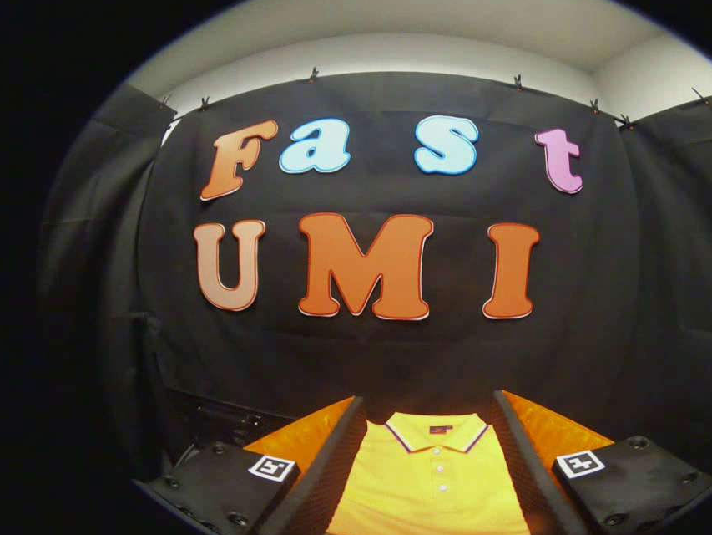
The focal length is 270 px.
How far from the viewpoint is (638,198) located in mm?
607

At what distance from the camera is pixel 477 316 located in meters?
0.687

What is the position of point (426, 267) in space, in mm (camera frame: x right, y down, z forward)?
(190, 1, 707)

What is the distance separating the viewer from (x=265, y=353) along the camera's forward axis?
79.8cm

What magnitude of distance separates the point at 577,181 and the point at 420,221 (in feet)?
2.037

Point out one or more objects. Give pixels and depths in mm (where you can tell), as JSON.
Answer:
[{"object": "white button placket", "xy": [439, 469], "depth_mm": 264}, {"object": "booth", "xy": [690, 269]}]

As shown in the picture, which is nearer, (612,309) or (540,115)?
(612,309)

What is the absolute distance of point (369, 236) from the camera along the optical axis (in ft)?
2.386

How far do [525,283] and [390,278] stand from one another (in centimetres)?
39.8

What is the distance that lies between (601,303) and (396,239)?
0.746 meters

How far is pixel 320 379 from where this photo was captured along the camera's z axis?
772mm

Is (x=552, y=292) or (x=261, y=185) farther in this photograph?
(x=261, y=185)

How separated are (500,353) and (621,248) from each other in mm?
661

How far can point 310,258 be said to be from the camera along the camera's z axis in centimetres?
74.5

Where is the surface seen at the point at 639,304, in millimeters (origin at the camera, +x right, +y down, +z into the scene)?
(1083, 153, 590)

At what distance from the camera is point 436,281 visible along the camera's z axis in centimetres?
70.4

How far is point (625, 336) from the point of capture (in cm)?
58.7
